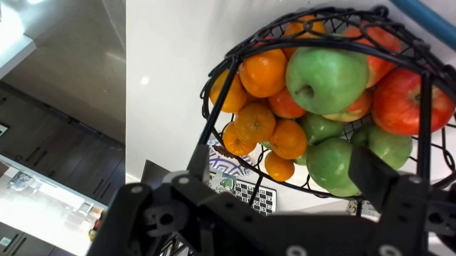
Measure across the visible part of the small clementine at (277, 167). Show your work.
Real span ≈ 5.0 cm
Opposite edges: (264, 161), (293, 174)
Apparent span = √((293 - 264)² + (174 - 161)²) = 32 px
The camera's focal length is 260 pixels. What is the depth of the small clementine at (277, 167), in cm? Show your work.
Distance from the camera = focal length · real span / apparent span = 260 · 5.0 / 32 = 40.6 cm
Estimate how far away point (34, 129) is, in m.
3.80
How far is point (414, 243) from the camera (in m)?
0.07
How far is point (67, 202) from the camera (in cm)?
402.7
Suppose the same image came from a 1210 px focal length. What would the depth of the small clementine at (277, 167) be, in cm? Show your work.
Distance from the camera = focal length · real span / apparent span = 1210 · 5.0 / 32 = 189.1 cm
